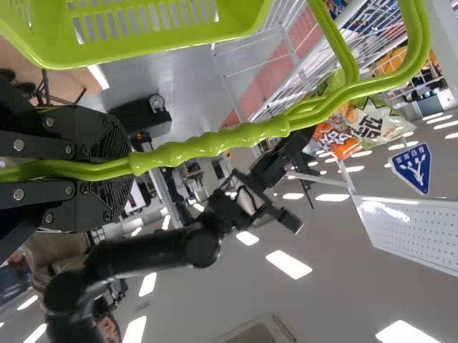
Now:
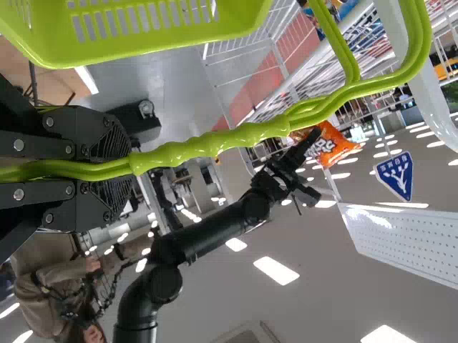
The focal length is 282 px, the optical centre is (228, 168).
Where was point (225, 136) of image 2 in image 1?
moved
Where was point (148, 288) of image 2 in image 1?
moved
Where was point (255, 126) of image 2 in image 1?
moved
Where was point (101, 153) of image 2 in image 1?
on the gripper
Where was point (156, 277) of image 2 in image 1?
moved
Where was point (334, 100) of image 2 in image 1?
moved
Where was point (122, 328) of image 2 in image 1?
moved
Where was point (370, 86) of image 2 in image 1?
moved
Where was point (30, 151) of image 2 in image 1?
on the gripper
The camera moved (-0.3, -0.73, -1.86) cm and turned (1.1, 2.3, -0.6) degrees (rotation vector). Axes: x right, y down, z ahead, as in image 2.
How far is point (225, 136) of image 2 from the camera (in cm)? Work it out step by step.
In image 1: it moved, so can't triangulate
Estimated depth ≈ 16.0 cm
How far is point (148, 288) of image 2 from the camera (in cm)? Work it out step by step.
In image 1: it moved, so can't triangulate
Estimated depth ≈ 53.4 cm
